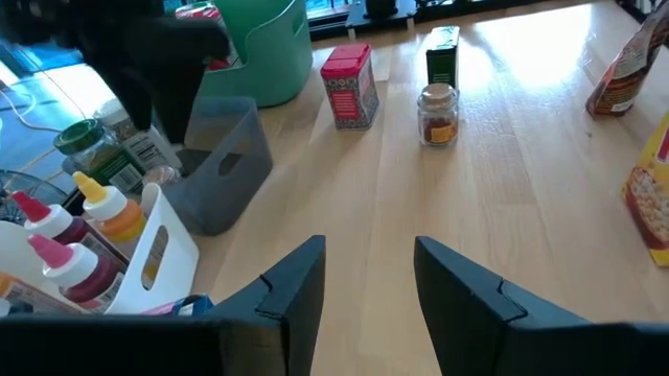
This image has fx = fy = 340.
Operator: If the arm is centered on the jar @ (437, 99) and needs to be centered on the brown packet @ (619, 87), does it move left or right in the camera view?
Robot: Right.
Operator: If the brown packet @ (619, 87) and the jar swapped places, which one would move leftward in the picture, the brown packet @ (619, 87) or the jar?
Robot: The brown packet.
